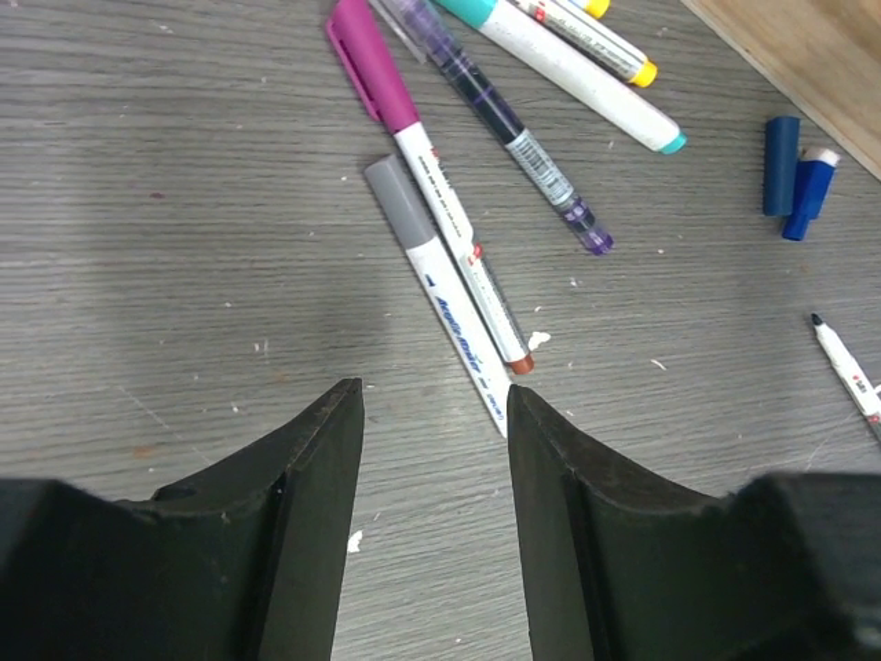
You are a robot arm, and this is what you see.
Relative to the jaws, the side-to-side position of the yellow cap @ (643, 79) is 7.8 centimetres right.
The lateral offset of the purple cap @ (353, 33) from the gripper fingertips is 2.5 centimetres left.
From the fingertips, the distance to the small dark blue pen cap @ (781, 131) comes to 19.7 centimetres.
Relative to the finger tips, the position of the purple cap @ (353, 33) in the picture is higher.
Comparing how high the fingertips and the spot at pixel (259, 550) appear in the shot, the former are higher.
